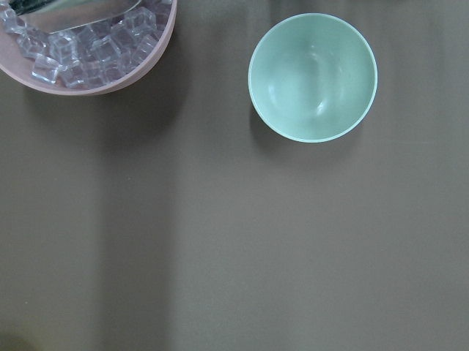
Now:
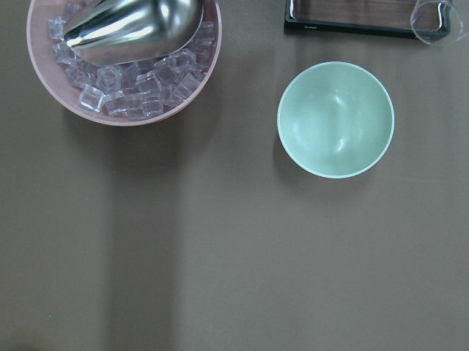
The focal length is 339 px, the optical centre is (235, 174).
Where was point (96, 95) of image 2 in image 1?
[50, 65]
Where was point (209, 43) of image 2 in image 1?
[170, 1]
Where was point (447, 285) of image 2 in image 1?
[443, 252]
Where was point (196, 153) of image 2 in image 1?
[167, 124]
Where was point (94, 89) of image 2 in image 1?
[48, 59]
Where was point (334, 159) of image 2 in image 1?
[315, 123]
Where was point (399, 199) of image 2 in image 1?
[388, 163]
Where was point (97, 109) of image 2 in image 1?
[53, 80]
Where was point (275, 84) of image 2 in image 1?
[248, 45]
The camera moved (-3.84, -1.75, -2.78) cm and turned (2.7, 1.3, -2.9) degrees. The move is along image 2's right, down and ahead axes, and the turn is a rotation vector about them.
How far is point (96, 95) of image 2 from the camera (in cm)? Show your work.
Same point in image 1: (50, 65)
Lens distortion: small
Without the rotation = (50, 65) rotated by (-2.7, -1.3, 2.9) degrees = (48, 72)
Shift in x = 48 - 96 = -48 px
Pixels from centre = 48 - 235 = -187 px
Depth = (focal length * move right - pixels from centre * move ahead) / shift = (339 * (-3.84) - (-187) * (-2.78)) / (-48) = (-1301.76 - 519.86) / (-48) = -1821.62 / (-48) = 38.0 cm
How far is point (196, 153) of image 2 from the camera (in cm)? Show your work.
Same point in image 1: (167, 124)
Lens distortion: small
Without the rotation = (167, 124) rotated by (-2.7, -1.3, 2.9) degrees = (162, 136)
Shift in x = 162 - 196 = -34 px
Pixels from centre = 162 - 235 = -73 px
Depth = (focal length * move right - pixels from centre * move ahead) / shift = (339 * (-3.84) - (-73) * (-2.78)) / (-34) = (-1301.76 - 202.94) / (-34) = -1504.7 / (-34) = 44.3 cm
